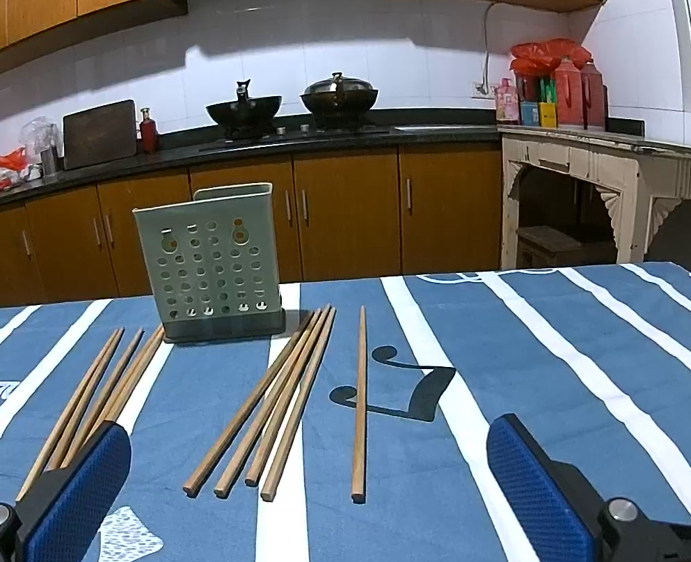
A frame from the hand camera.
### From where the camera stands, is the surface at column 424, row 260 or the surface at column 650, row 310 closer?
surface at column 650, row 310

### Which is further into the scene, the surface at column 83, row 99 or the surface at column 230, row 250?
surface at column 83, row 99

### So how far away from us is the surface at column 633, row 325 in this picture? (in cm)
40

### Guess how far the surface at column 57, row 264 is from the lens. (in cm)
150

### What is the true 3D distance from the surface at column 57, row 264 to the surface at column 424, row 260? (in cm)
151

